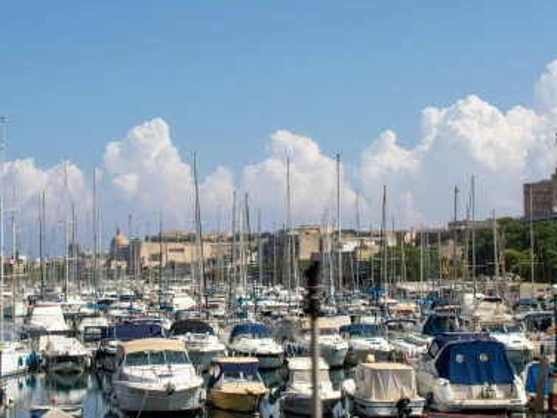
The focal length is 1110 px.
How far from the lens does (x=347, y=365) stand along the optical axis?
66.5m

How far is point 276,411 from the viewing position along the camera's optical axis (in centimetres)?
5049

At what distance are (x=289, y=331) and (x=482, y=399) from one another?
37.2 metres

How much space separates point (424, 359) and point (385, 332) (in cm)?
2345

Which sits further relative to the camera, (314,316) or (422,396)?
(422,396)

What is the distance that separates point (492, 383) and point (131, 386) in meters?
14.7

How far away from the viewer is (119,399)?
4749 centimetres

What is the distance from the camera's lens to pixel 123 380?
47.4 metres

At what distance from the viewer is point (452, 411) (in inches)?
1682

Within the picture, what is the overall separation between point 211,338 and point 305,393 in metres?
21.0

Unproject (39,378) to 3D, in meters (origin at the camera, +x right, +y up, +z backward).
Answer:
(-13.82, -9.82, -63.73)

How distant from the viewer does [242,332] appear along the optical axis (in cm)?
7159

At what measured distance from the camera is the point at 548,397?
141 ft

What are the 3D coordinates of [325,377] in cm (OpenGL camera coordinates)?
(238, -866, -5767)

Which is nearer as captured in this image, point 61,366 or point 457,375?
point 457,375

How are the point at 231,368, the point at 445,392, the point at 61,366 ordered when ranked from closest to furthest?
the point at 445,392
the point at 231,368
the point at 61,366

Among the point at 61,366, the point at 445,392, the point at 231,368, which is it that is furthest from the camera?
the point at 61,366

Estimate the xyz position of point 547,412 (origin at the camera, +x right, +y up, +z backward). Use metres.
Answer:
(10.01, -7.61, -42.39)

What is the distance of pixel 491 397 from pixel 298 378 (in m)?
10.1

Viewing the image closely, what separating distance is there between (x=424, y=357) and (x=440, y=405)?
769 cm

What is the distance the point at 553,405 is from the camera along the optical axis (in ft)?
140

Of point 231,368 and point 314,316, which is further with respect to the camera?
point 231,368

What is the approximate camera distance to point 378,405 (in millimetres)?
44563
